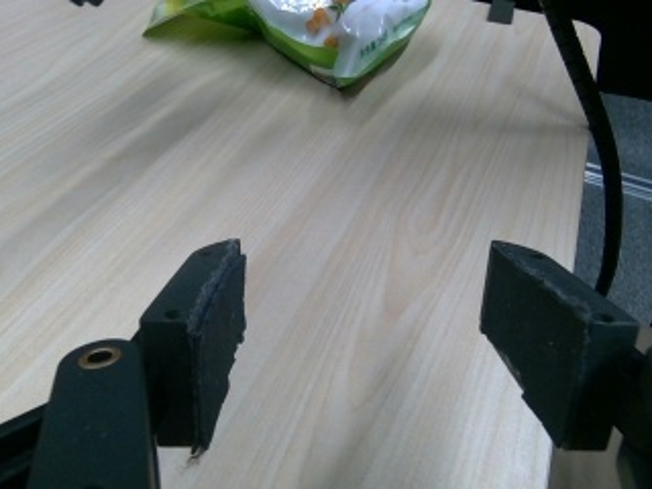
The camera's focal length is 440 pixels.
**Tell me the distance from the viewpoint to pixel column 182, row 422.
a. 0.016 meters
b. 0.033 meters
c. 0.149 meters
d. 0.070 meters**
d

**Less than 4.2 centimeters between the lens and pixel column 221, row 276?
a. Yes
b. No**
b

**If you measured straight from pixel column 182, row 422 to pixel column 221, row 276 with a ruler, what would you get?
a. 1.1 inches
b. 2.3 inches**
a

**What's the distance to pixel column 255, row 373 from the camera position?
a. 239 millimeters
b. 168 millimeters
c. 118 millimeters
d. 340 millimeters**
b

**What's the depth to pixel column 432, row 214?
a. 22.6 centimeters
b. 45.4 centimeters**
a

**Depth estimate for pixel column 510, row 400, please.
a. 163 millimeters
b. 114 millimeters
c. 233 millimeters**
a

